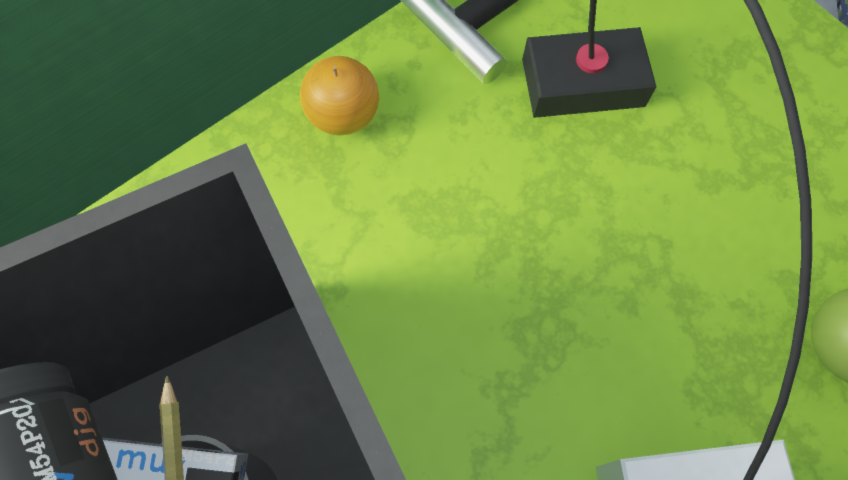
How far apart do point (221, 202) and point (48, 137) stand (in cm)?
52.3

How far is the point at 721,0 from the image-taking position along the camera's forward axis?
642 mm

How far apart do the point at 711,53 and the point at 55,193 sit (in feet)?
2.365

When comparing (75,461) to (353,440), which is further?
(353,440)

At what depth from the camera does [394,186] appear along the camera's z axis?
0.574 m

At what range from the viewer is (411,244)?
0.556 m

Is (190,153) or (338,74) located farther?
(190,153)

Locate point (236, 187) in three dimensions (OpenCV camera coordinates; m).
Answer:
(-0.090, -0.025, 0.347)

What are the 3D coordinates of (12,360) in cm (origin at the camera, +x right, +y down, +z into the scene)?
(-22.4, 6.6, 39.4)

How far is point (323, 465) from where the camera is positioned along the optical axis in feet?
1.621

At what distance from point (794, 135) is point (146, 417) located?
436 mm

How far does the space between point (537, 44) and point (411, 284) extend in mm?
219

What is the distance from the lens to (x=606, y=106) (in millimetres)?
591

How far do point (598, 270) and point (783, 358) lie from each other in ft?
0.477

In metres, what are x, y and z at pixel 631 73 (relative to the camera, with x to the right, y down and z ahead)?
(0.164, -0.132, 0.573)

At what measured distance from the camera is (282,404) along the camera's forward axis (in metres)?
0.509

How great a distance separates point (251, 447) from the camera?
1.634 feet

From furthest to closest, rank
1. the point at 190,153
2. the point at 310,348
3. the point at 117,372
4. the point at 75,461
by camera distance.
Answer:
1. the point at 190,153
2. the point at 310,348
3. the point at 117,372
4. the point at 75,461

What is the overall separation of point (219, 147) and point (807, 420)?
486 mm

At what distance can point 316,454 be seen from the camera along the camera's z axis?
497 mm

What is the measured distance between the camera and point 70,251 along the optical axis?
32.7cm

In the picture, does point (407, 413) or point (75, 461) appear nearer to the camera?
point (75, 461)

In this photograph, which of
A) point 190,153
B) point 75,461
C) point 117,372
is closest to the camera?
point 75,461
